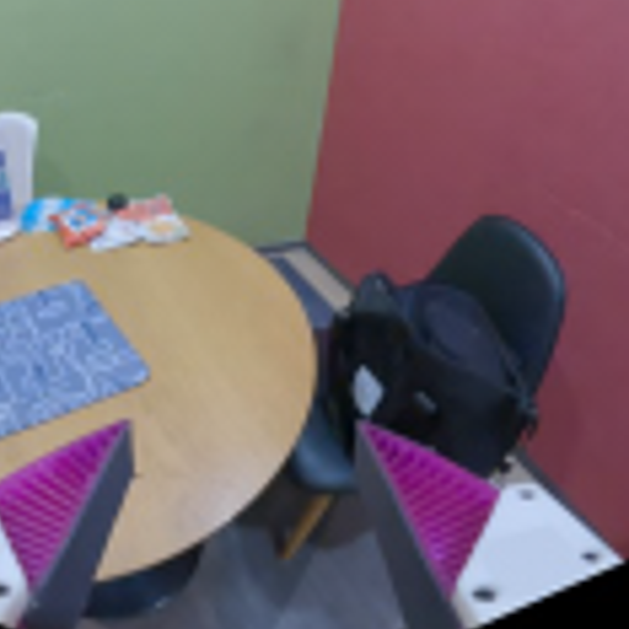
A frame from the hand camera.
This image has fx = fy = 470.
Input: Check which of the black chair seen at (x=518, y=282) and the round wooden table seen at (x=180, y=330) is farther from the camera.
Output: the black chair
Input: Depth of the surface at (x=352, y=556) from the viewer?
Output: 45.6in
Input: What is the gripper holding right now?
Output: The gripper isn't holding anything; its jaws are open and empty.
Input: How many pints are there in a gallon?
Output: There are 8 pints in a gallon.
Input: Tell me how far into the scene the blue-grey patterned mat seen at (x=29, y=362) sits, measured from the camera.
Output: 20.8in
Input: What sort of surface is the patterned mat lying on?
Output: A round wooden table top
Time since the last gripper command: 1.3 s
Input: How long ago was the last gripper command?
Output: 1.3 seconds ago
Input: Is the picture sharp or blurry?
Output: The picture is rather blurry, with little fine detail.
